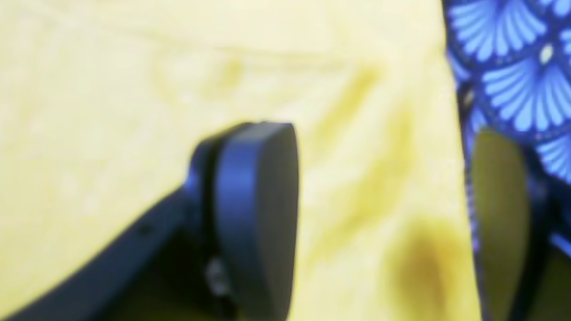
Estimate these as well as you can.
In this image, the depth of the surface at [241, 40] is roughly 0.18 meters.
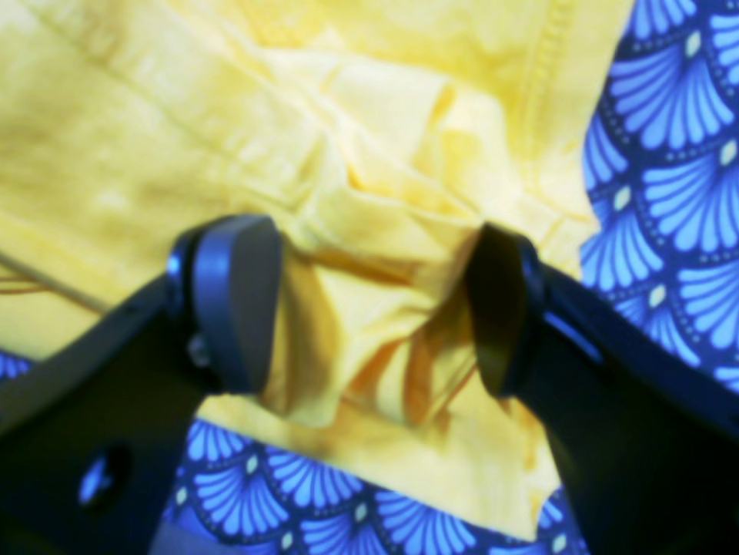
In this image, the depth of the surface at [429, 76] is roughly 0.10 meters.
